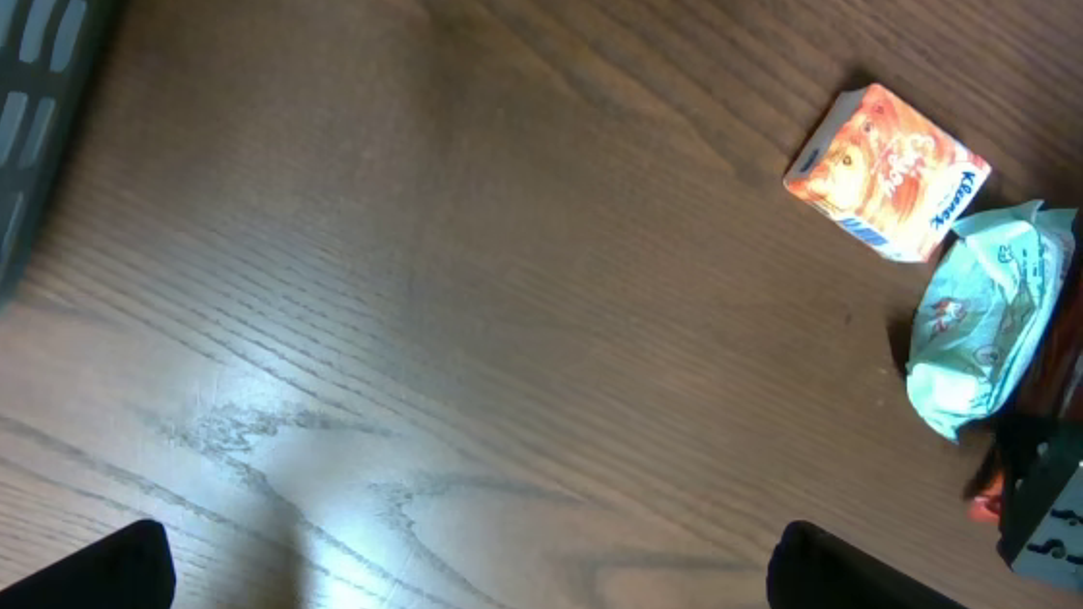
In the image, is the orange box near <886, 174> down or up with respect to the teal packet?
up
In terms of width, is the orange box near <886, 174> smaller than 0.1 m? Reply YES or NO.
YES
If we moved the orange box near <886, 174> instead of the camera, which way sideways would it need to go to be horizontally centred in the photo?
left
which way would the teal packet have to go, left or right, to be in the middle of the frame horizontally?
left
